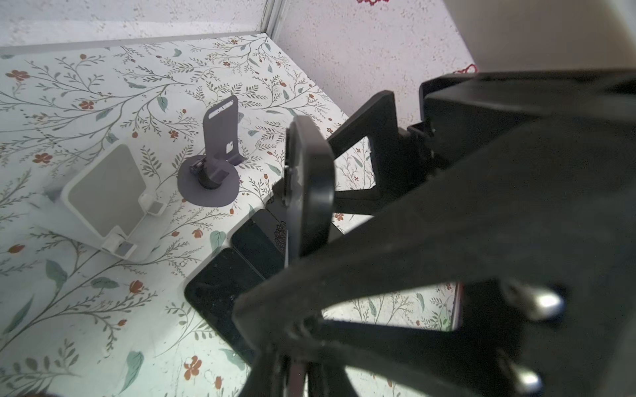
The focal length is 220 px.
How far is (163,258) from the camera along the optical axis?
0.820ft

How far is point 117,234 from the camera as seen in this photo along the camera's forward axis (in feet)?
0.727

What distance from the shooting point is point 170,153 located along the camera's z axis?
1.035 feet

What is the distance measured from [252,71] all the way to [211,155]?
0.323 meters

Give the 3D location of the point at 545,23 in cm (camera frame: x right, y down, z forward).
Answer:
(6.1, -4.0, 5.5)

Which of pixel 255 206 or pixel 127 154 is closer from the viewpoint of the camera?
pixel 127 154

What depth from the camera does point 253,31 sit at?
2.045 ft

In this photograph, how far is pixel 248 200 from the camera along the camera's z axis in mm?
332

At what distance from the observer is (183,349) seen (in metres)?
0.219

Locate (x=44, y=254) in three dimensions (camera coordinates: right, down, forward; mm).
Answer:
(-240, 52, 209)

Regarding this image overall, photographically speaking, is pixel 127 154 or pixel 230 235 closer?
pixel 127 154

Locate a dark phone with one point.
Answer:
(311, 193)

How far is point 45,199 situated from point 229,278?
188mm

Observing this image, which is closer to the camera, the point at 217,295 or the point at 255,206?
the point at 217,295

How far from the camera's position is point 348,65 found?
0.576 meters

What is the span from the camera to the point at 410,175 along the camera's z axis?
0.127 metres

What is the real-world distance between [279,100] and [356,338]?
0.485 meters

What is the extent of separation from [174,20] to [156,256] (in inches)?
18.26
